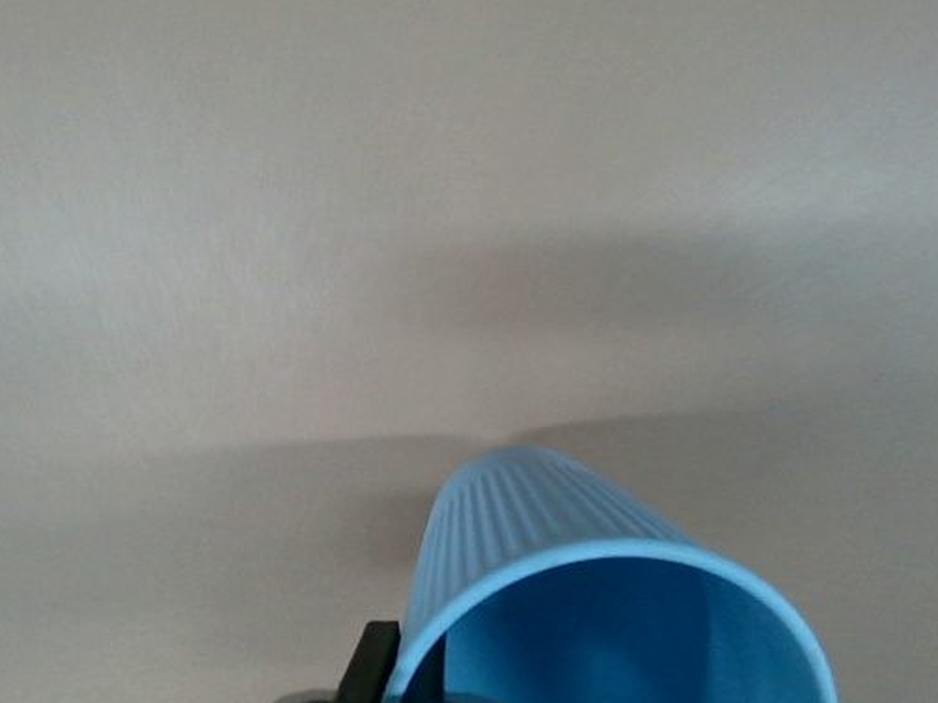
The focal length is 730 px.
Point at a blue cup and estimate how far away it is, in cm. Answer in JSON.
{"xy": [577, 608], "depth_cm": 23.1}
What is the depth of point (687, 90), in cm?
23.9
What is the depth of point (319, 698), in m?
0.130
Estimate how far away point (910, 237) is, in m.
0.250
